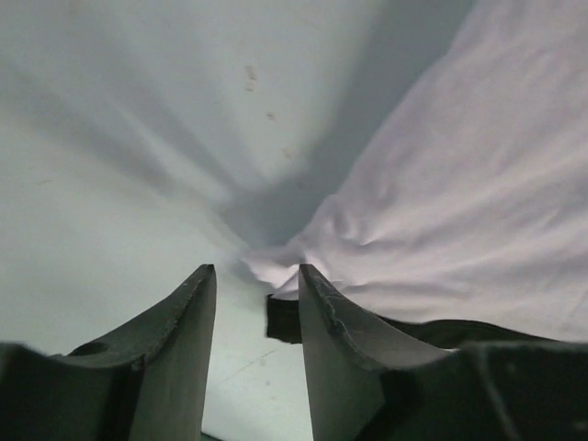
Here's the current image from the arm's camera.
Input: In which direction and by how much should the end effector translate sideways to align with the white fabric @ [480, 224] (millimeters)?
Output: Right by 88 mm.
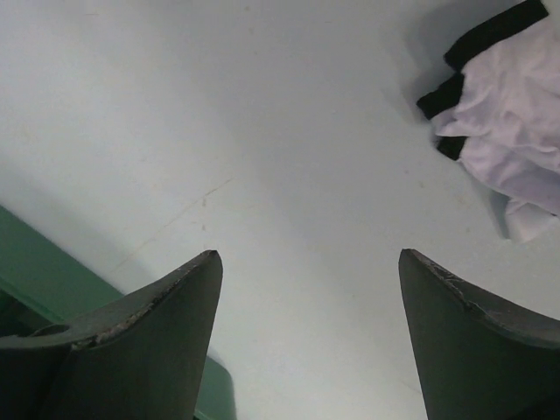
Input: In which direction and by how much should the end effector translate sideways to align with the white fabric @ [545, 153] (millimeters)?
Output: Right by 188 mm.
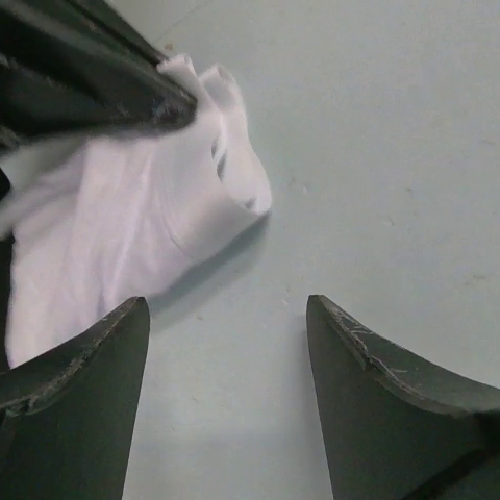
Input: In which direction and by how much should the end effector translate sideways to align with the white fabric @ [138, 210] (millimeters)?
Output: Left by 37 mm.
